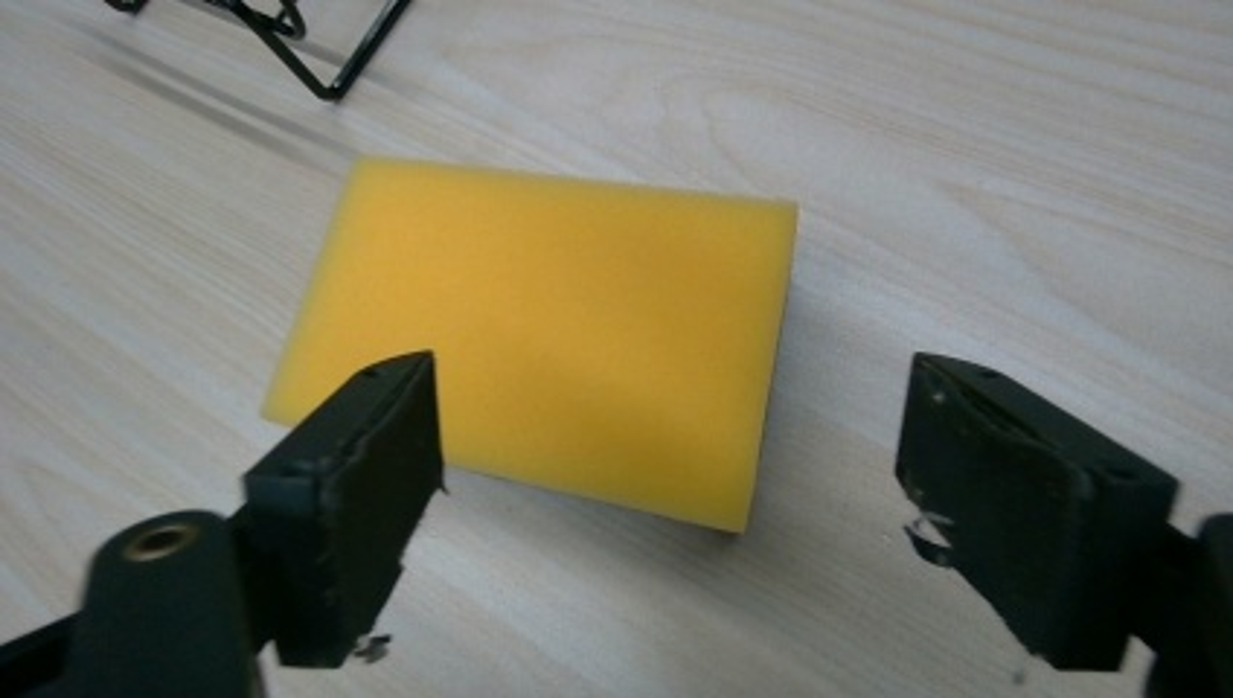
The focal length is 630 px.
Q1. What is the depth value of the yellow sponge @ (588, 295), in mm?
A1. 135mm

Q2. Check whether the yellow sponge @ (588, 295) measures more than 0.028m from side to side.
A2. yes

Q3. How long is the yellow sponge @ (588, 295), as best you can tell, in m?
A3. 0.105m

